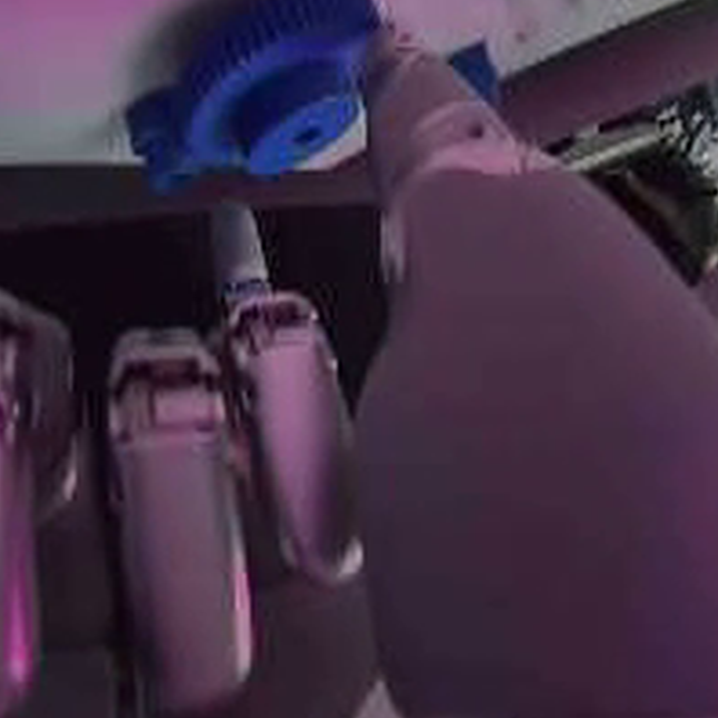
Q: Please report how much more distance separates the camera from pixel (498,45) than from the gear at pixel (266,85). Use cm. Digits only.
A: 7.0
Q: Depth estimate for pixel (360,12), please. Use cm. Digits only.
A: 10.8
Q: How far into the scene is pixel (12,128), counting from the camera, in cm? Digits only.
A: 11.1
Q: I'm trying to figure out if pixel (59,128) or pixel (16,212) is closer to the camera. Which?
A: pixel (59,128)
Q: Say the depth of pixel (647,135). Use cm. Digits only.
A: 125.1
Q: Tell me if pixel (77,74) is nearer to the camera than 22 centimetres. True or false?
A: True.
